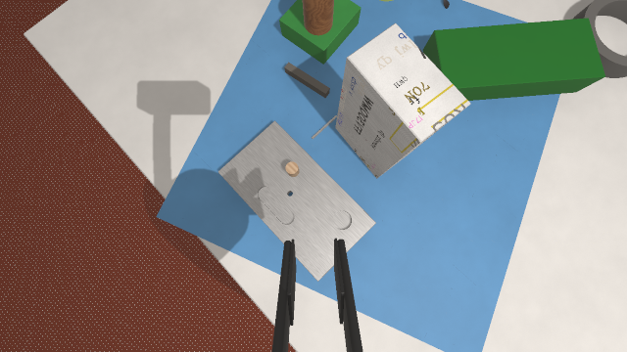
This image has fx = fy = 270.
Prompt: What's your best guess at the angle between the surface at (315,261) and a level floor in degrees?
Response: About 0 degrees.

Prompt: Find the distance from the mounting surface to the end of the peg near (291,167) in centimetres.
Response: About 1.8 centimeters.

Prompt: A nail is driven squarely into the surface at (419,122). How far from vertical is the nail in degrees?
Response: About 0 degrees.

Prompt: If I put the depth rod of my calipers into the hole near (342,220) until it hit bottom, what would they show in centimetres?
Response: About 0.4 centimeters.

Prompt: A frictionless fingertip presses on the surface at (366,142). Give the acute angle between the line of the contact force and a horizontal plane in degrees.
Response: About 0 degrees.

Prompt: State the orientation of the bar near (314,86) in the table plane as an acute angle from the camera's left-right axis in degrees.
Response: About 35 degrees.

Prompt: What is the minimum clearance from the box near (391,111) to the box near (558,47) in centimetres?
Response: About 6.8 centimeters.

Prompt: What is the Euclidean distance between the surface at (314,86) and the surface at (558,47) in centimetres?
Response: About 27.7 centimeters.

